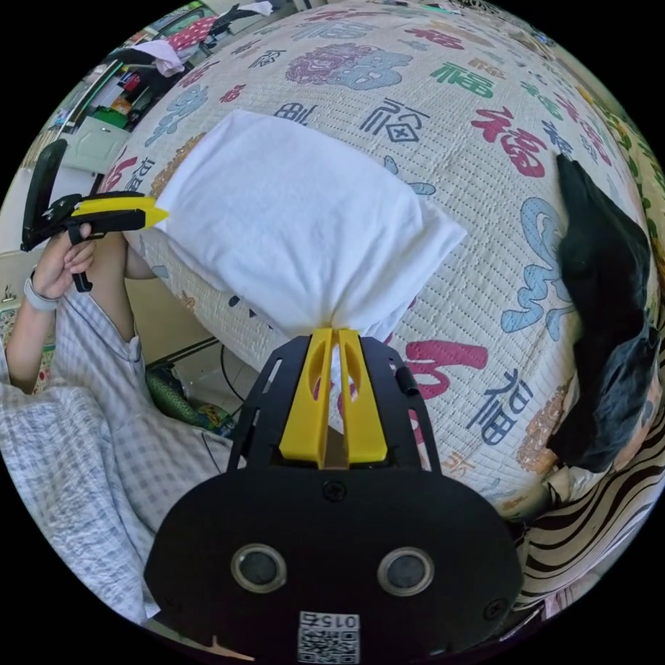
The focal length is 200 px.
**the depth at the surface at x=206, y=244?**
0.167 m.

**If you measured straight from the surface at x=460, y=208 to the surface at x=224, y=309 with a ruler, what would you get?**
0.266 m.

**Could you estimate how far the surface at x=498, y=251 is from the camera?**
0.143 m.

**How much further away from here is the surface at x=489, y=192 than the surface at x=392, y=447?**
0.076 m.

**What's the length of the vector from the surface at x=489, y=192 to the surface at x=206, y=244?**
0.285 m.

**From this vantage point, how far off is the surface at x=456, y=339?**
0.167 m.

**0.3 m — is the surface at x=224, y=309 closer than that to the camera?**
Yes.

